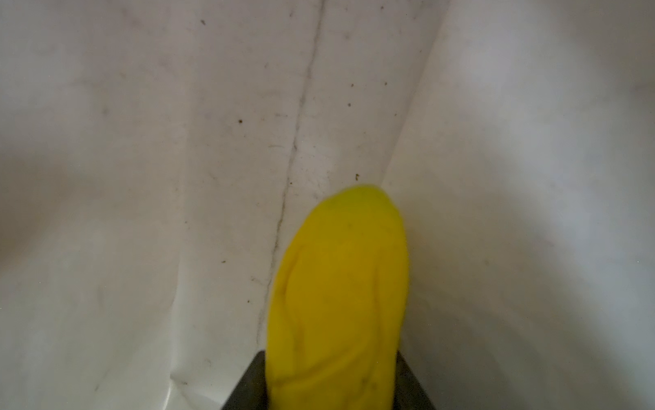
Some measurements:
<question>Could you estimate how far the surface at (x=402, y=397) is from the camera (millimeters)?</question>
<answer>Maybe 70 millimeters.</answer>
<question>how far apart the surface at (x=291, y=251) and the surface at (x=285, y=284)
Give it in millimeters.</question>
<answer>roughly 8 millimeters</answer>
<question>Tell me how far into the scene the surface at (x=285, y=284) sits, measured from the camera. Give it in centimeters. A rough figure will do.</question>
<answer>Depth: 7 centimeters.</answer>
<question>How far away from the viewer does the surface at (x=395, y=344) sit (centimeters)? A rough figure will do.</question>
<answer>Roughly 7 centimeters from the viewpoint.</answer>
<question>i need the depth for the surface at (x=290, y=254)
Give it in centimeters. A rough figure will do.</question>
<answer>The depth is 7 centimeters.</answer>
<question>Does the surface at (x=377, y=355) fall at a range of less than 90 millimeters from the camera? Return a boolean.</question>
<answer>true</answer>
